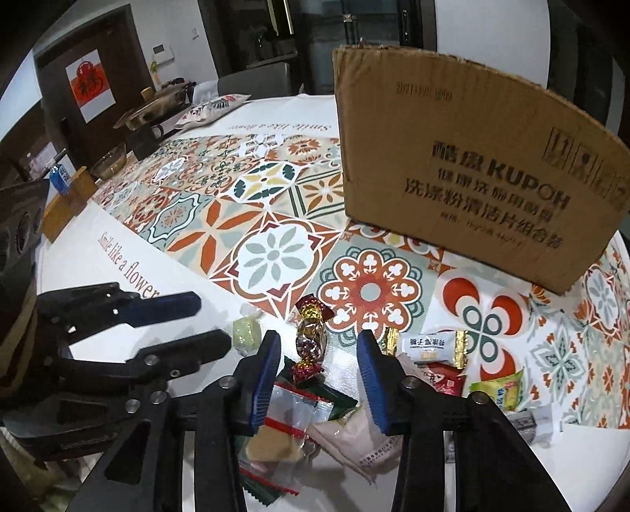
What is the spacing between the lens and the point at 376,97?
0.116 metres

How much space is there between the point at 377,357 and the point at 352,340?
0.067 meters

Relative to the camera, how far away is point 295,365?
0.459 ft

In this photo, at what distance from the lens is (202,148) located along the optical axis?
43.2 cm

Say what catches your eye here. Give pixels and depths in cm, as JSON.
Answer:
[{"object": "foil candy", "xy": [311, 335], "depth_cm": 15.1}]

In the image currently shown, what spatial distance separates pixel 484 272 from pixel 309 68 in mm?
1696

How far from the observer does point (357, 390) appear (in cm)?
14.0

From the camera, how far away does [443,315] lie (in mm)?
160

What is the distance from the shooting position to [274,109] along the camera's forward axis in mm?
524

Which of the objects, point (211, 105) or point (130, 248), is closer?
point (130, 248)

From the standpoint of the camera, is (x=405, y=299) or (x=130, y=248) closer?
(x=405, y=299)

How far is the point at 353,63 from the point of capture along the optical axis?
0.103 metres

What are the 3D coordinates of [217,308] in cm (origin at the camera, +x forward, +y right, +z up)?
(19.0, -8.5, -3.1)

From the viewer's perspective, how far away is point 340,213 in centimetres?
23.7

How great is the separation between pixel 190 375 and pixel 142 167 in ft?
1.956

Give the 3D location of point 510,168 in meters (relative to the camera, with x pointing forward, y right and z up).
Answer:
(0.104, 0.117, 0.063)

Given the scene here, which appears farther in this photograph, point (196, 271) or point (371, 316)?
point (196, 271)

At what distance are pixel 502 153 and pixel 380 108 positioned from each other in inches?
3.15
